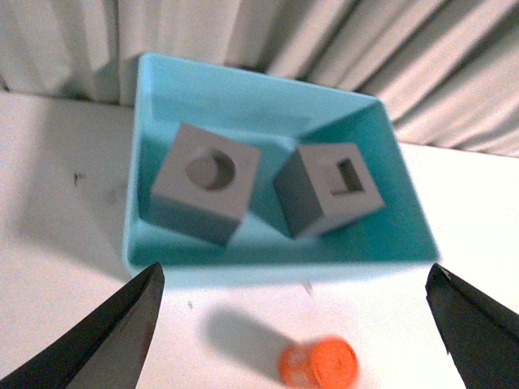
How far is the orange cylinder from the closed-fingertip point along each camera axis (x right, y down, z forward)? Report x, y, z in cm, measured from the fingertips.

(4.6, 11.9, 17.3)

